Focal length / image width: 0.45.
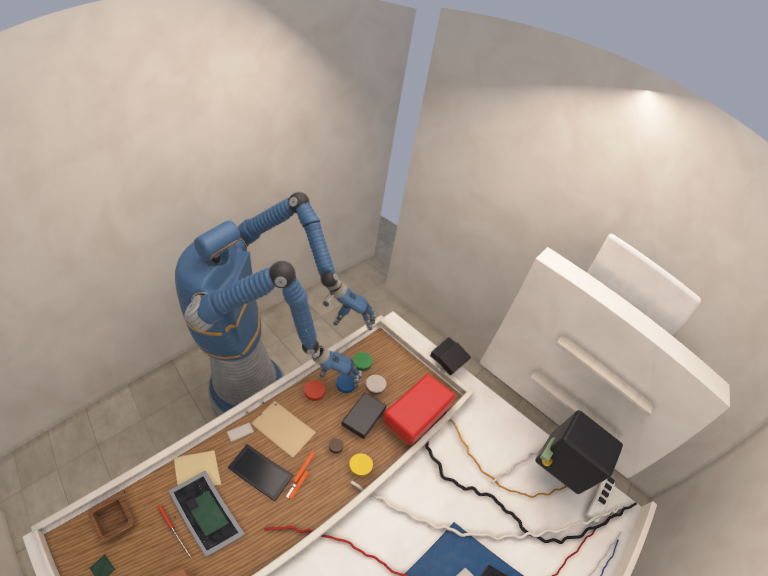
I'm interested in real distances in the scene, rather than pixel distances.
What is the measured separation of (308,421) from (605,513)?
1.668m

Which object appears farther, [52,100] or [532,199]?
[532,199]

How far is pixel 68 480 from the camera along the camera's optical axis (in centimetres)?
148.7

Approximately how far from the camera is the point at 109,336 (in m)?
1.901

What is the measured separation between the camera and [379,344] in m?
2.065

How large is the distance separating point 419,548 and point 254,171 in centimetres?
240.1

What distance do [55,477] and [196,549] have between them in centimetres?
170.8

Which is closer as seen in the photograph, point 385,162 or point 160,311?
point 160,311

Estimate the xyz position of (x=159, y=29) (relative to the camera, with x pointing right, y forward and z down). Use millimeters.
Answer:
(-1138, 1144, -1310)

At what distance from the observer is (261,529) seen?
3.878 feet

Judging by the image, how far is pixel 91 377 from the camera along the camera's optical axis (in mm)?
1897

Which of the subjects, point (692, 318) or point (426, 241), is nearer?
point (692, 318)

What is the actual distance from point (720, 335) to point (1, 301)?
4.241 meters

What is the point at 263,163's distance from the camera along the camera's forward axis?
2183 millimetres

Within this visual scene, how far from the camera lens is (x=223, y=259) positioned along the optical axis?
1576mm

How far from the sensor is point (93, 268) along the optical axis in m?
1.597

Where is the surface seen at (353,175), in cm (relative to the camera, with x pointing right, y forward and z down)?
(-26.6, 291.3, -98.3)

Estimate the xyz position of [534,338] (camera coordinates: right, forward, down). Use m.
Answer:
(0.790, 1.691, 0.265)

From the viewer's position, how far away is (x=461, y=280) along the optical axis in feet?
8.946

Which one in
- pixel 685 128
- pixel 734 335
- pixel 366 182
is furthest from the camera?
pixel 366 182

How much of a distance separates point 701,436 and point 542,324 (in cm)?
170.8

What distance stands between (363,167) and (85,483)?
3.445 meters

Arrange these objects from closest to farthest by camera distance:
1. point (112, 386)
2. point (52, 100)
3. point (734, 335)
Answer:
point (52, 100), point (734, 335), point (112, 386)
